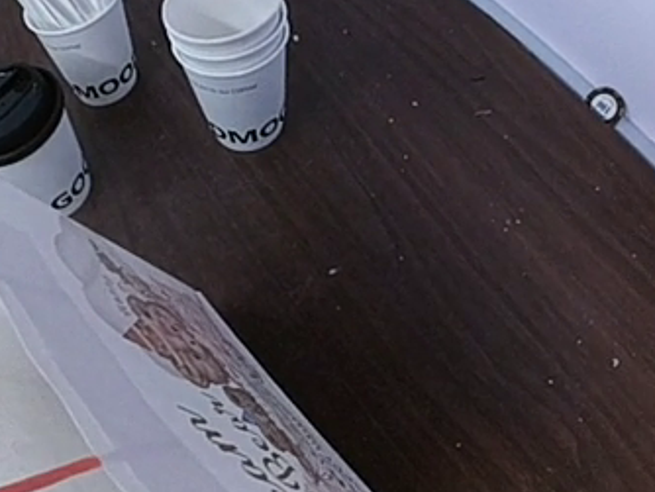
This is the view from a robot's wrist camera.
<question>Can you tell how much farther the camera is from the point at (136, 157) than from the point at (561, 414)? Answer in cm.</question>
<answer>12.0</answer>
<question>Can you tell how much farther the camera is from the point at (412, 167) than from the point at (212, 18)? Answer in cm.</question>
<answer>8.4</answer>
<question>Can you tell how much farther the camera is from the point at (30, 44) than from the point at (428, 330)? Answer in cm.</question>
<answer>16.3</answer>
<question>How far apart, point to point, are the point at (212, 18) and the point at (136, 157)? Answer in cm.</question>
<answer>15.7</answer>
